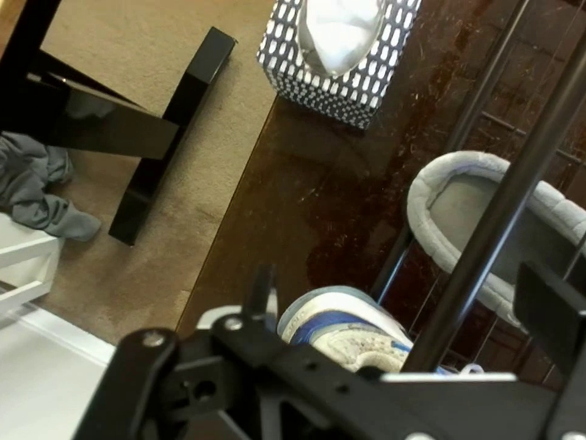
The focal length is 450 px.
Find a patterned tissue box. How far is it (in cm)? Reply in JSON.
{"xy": [341, 91], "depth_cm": 37.5}
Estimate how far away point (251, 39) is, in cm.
125.3
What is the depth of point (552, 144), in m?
0.188
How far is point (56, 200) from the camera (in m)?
1.326
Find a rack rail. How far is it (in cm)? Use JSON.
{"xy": [525, 172], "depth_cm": 19.1}
